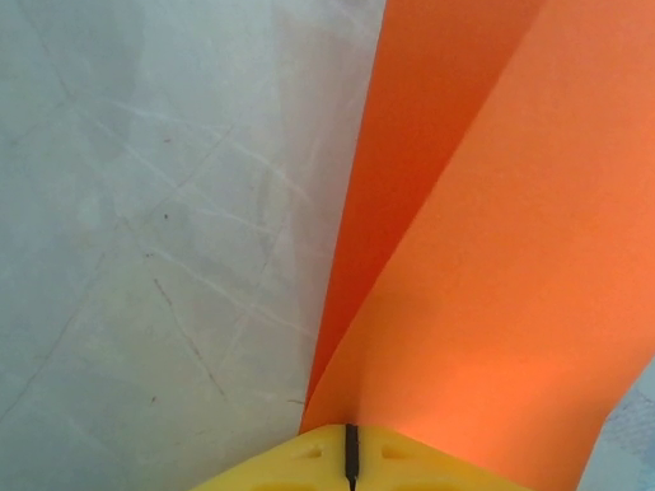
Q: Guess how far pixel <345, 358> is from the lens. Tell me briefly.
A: Close to 8.7 cm.
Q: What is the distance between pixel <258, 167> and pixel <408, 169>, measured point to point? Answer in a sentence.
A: It's about 2.6 cm.
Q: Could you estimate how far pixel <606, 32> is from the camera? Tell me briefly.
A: Around 9.8 cm.
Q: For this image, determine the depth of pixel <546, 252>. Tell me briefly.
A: Looks like 10.6 cm.
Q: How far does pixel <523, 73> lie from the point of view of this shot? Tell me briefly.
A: 8.9 cm.
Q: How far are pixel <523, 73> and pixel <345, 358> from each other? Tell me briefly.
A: Just about 6.0 cm.
